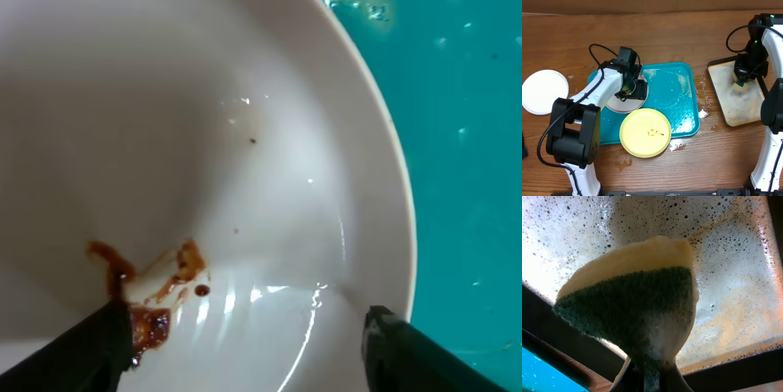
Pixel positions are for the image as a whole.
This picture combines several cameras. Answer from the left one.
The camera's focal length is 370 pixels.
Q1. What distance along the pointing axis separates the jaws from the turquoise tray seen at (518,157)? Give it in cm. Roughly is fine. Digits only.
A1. 3

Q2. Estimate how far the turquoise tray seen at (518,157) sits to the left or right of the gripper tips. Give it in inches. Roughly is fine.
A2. 3 right

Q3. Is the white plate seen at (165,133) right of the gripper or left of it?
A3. left

